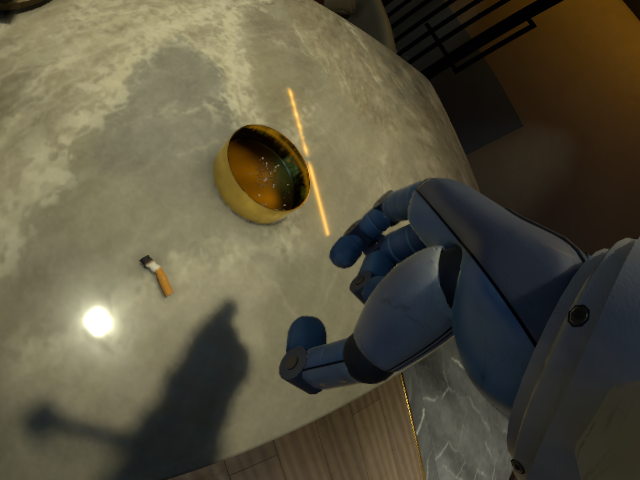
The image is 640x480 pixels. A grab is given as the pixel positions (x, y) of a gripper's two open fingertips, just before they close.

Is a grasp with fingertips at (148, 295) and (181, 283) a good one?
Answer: Yes

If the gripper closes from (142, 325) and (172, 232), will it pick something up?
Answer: No

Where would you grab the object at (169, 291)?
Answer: [[138, 229], [179, 323]]

